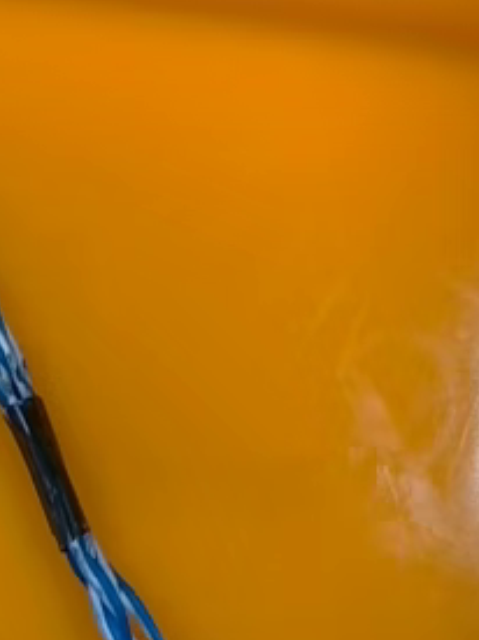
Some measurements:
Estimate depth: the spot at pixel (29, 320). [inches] 4.8 inches
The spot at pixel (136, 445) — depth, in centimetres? 12.1 centimetres
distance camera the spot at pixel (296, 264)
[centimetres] 12.9 centimetres
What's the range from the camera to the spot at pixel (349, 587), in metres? 0.122 metres
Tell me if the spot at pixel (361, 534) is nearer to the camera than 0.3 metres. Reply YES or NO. YES
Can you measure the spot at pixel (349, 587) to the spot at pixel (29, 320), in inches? 2.2 inches
